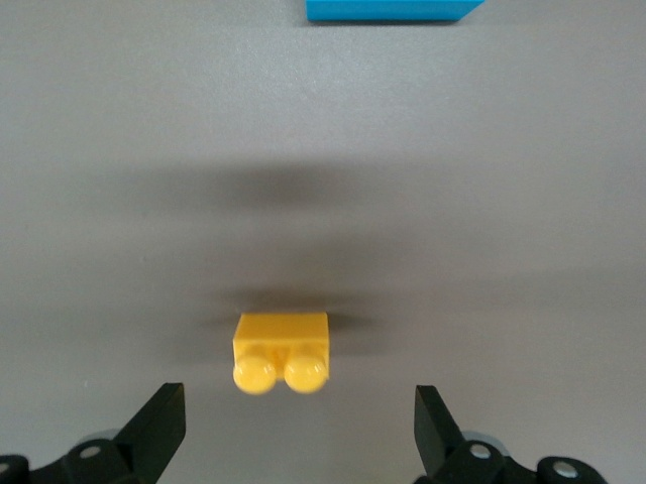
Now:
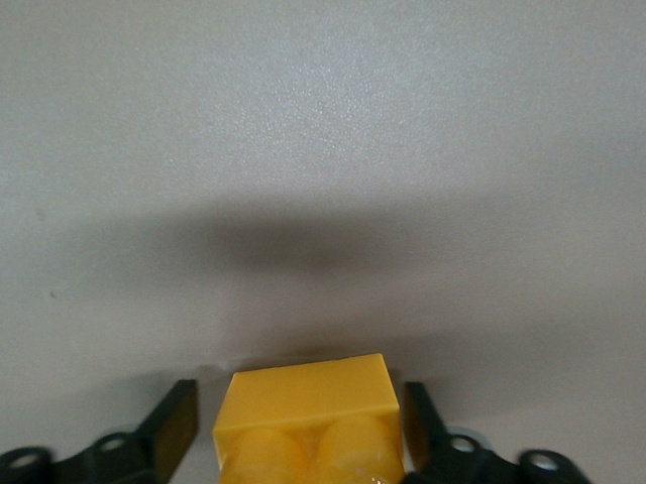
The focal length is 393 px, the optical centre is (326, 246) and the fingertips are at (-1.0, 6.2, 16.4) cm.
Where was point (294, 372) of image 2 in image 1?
[276, 317]
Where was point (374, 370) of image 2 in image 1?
[320, 320]
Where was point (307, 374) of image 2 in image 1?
[283, 319]
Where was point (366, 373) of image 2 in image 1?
[315, 321]
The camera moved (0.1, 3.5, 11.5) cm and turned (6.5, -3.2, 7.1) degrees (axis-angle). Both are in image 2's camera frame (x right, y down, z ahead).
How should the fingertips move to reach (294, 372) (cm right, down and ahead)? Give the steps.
In image 1: (276, 317)
Lens distortion: small
Corrected for the turn = (276, 317) rotated by (-6.5, 3.2, -7.1) degrees = (309, 368)
Parallax in x = 309 - 294 = 15 px
Pixels from centre = 309 - 326 = -17 px
Depth = (focal length * move right - pixels from centre * move ahead) / parallax = (393 * 0.1 - (-17) * 11.5) / 15 = (39.3 - (-195.5)) / 15 = 234.8 / 15 = 15.7 cm
Right of the camera = (x - centre x) * depth / focal length = (294 - 326) * 15.7 / 393 = -1.3 cm
Down from the camera = (y - centre y) * depth / focal length = (372 - 246) * 15.7 / 393 = 5.0 cm
Offset = (right, down, depth) - fingertips = (-1.3, 5.0, 15.7) - (-1.0, 6.2, 16.4) = (-0.3, -1.2, -0.7) cm
Would closing now pinch that exact spot? maybe
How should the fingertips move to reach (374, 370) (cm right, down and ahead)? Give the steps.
In image 1: (320, 320)
Lens distortion: small
Corrected for the turn = (320, 320) rotated by (-6.5, 3.2, -7.1) degrees = (354, 366)
Parallax in x = 354 - 374 = -20 px
Pixels from centre = 354 - 326 = 28 px
Depth = (focal length * move right - pixels from centre * move ahead) / parallax = (393 * 0.1 - 28 * 11.5) / (-20) = (39.3 - 322) / (-20) = -282.7 / (-20) = 14.1 cm
Right of the camera = (x - centre x) * depth / focal length = (374 - 326) * 14.1 / 393 = 1.7 cm
Down from the camera = (y - centre y) * depth / focal length = (370 - 246) * 14.1 / 393 = 4.4 cm
Offset = (right, down, depth) - fingertips = (1.7, 4.4, 14.1) - (-1.0, 6.2, 16.4) = (2.7, -1.8, -2.3) cm
Would closing now pinch that exact spot? no
